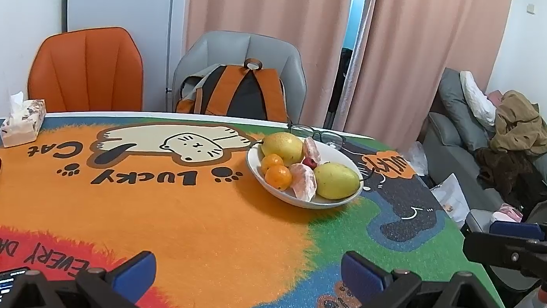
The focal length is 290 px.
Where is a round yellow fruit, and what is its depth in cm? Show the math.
Position in the image: (284, 144)
Endpoints: (263, 138), (303, 155)
Size in the image = √((303 - 263)² + (155 - 138)²) = 43 px
Real size ≈ 7.6 cm
Depth = focal length · real size / size in the image = 290 · 7.6 / 43 = 51.3 cm
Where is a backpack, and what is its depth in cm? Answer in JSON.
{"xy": [241, 89], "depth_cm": 90.5}
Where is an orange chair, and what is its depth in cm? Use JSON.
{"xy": [87, 71], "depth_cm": 97.1}
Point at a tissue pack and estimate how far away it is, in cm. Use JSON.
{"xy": [23, 120], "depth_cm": 46.7}
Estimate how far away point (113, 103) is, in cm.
105.7
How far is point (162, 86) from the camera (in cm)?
118.6
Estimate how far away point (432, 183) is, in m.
1.846
